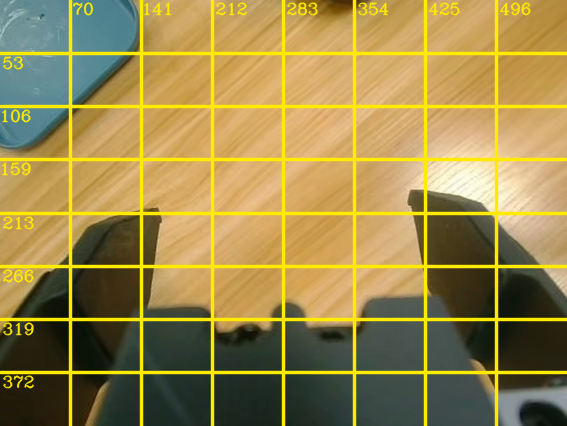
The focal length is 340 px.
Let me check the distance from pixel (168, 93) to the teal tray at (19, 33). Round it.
Roughly 15 centimetres in a straight line.
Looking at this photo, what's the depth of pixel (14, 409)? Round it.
6 centimetres.
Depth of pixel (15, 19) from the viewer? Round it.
Somewhere near 31 centimetres.
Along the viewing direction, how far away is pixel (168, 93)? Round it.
It's roughly 29 centimetres from the lens.
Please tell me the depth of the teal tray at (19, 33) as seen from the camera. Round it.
I'd estimate 31 centimetres.
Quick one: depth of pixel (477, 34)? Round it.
About 26 centimetres from the camera.
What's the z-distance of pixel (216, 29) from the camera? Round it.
I'd say 29 centimetres.
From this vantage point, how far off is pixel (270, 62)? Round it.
About 28 centimetres.
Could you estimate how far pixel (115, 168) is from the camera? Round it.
29 centimetres.
